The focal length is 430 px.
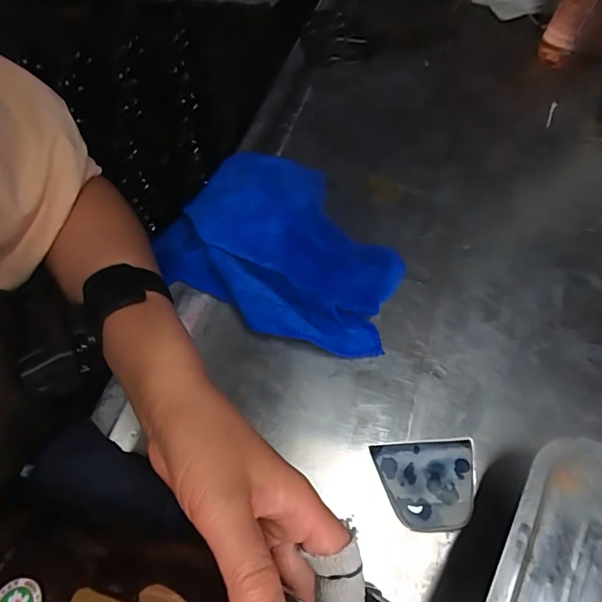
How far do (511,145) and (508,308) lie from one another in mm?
231

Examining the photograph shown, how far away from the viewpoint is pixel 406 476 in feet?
1.067

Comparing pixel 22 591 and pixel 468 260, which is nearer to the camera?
pixel 22 591

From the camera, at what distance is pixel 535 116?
1.799 feet

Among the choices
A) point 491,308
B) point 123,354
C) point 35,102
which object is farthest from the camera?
point 491,308

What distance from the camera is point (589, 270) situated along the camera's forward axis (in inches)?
17.23

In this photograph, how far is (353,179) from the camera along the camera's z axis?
1.567 ft

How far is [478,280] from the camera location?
41.5 cm

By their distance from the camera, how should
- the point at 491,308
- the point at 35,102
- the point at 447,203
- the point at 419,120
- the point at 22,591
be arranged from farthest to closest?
1. the point at 419,120
2. the point at 447,203
3. the point at 491,308
4. the point at 35,102
5. the point at 22,591

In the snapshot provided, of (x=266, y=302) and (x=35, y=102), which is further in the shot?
(x=266, y=302)

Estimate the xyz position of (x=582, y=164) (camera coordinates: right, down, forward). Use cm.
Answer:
(32.7, -15.8, 51.0)

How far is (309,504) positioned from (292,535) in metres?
0.019

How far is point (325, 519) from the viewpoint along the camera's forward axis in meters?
0.216

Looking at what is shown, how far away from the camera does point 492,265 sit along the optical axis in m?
0.427

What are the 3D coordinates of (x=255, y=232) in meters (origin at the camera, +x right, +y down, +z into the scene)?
(-0.040, -0.060, 0.375)

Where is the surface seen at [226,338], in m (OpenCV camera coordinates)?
(-0.065, 0.033, 0.374)

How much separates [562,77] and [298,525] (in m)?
0.707

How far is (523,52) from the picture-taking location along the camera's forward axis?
64.7 cm

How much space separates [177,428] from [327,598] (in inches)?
4.55

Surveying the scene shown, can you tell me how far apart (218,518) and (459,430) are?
0.237 m

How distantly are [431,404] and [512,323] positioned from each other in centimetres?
11.3

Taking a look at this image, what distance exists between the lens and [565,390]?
0.372 m
